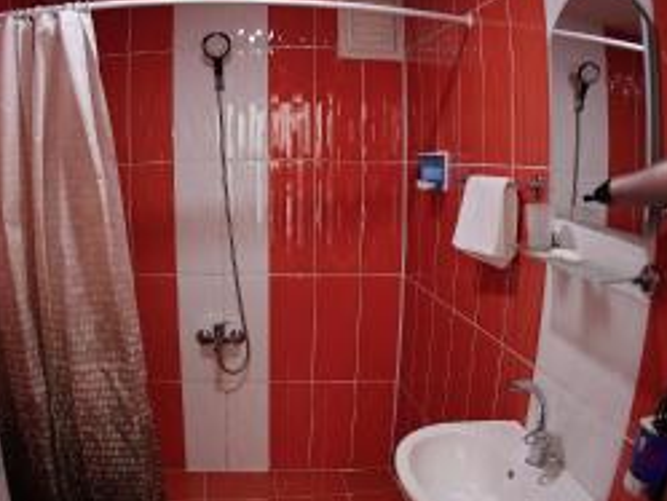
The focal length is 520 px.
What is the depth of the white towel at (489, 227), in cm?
153.9
